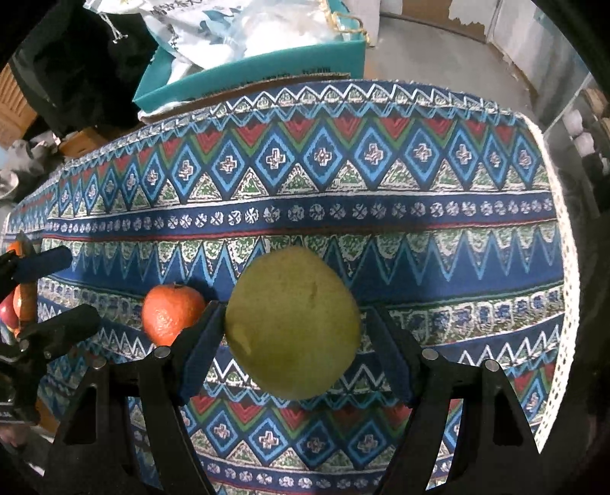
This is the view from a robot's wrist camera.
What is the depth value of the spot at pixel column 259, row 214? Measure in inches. about 6.3 in
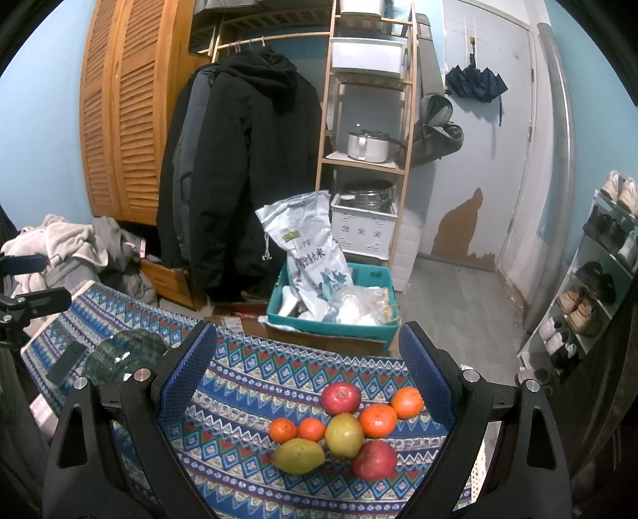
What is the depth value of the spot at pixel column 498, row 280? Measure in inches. about 55.2 in
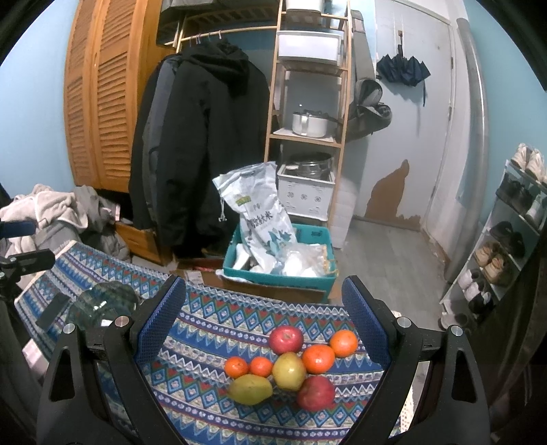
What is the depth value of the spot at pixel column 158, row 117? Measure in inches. about 23.3 in
